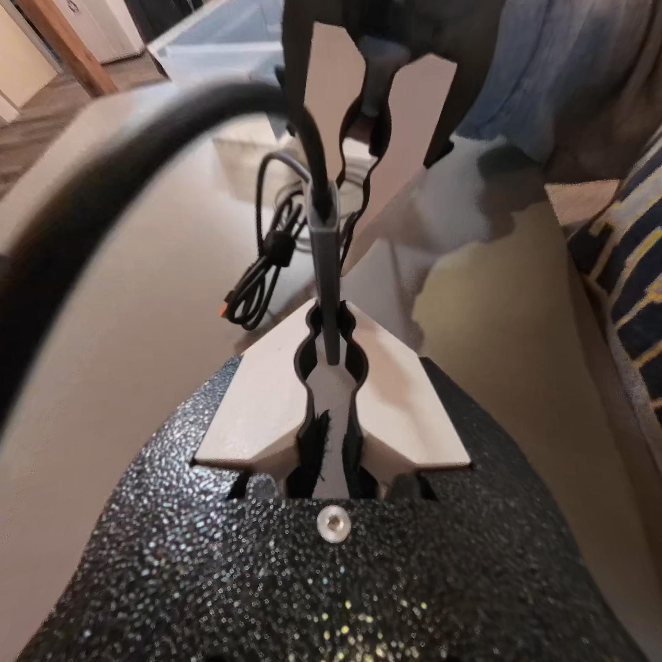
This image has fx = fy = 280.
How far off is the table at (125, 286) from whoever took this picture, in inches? 11.7 inches
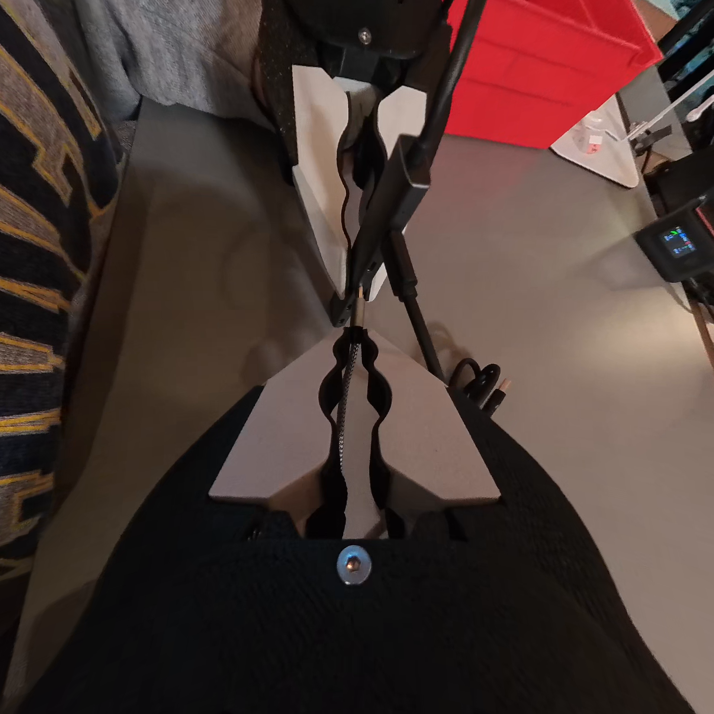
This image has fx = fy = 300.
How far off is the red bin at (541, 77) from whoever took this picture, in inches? 9.9 inches
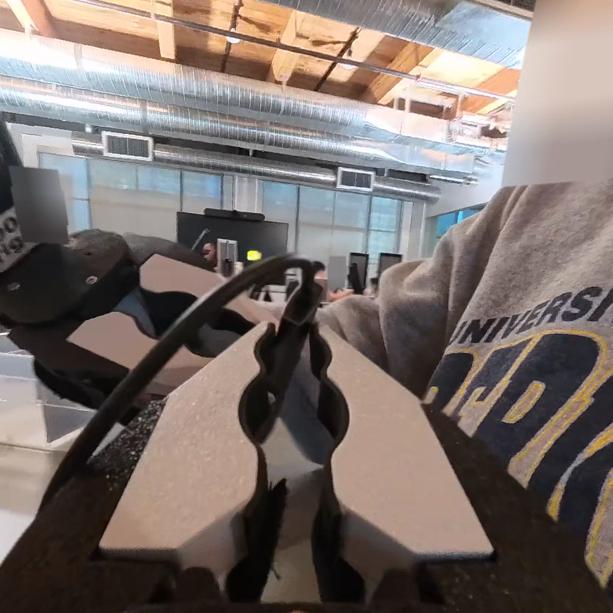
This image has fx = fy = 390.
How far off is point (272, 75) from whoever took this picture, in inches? 210.3 inches
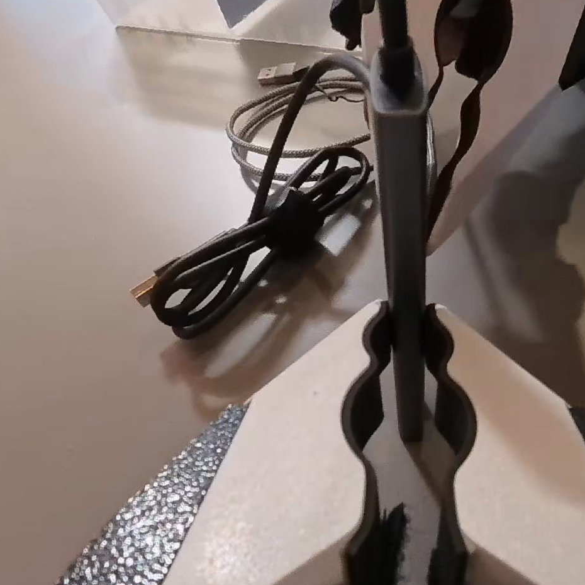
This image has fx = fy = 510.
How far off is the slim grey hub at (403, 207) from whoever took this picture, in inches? 3.8 inches
